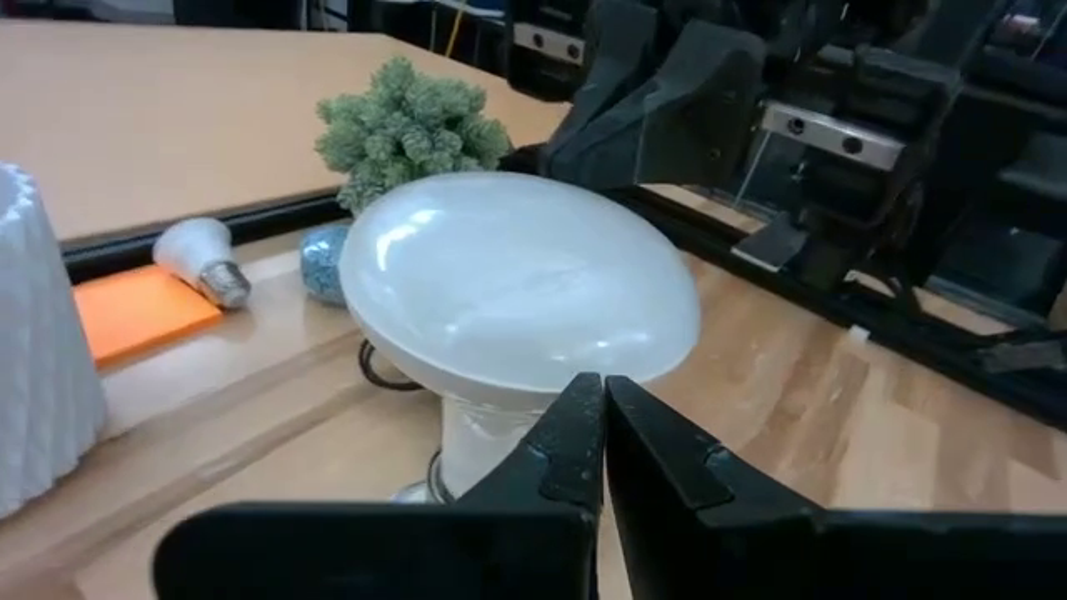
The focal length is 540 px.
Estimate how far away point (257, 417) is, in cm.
28.9
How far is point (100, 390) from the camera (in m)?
0.259
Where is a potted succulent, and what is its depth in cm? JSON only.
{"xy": [409, 130], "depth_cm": 38.0}
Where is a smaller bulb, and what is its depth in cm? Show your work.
Position in the image: (190, 250)
Edges: (167, 228), (249, 285)
Apparent size = √((249 - 167)² + (285 - 228)²) = 100 px
Real size ≈ 6.3 cm
Distance = focal length × real size / apparent size = 540 × 6.3 / 100 = 34.0 cm
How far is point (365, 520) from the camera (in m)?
0.034
